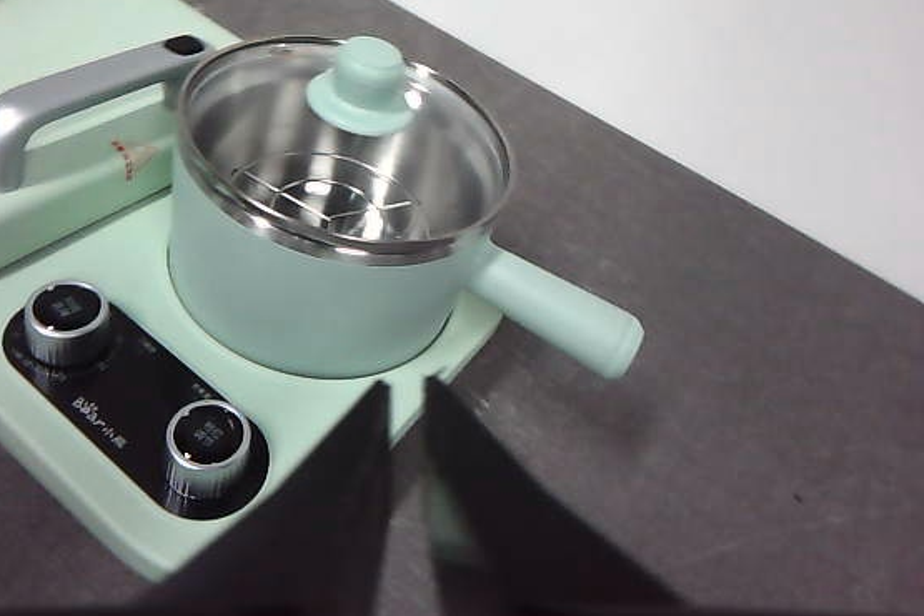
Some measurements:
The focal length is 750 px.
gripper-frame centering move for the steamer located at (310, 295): left: 4 cm / down: 7 cm
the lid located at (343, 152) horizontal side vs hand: left
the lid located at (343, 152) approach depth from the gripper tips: 29 cm
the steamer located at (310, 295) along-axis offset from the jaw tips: 18 cm
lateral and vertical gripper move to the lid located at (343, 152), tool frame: left: 3 cm / down: 4 cm
